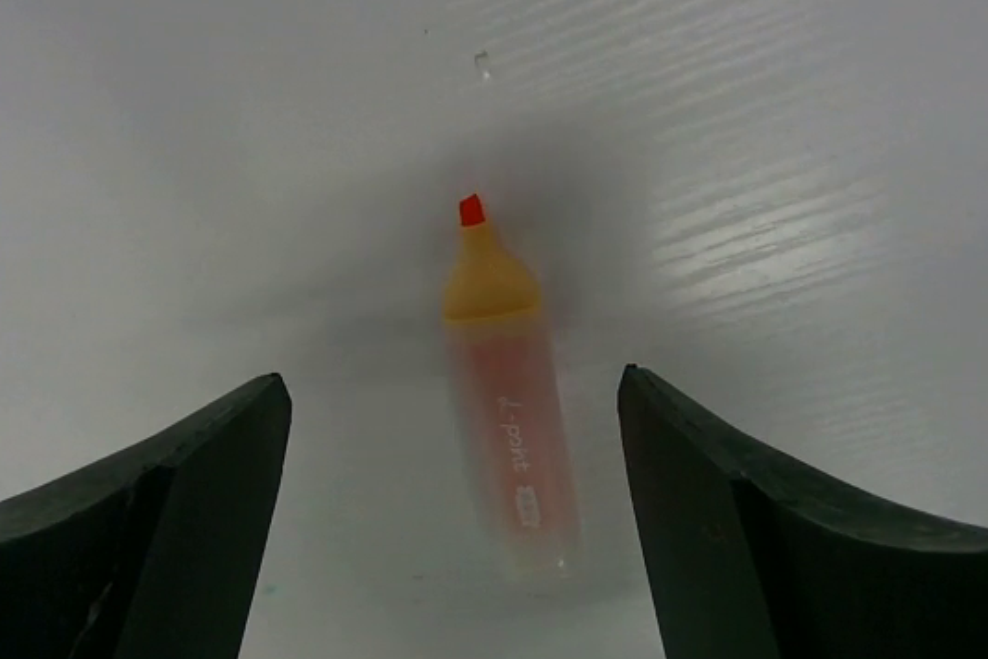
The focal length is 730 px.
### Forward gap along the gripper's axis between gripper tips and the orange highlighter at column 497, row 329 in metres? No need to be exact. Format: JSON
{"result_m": 0.02}

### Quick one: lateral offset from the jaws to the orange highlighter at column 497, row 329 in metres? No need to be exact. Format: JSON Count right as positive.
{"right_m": 0.01}

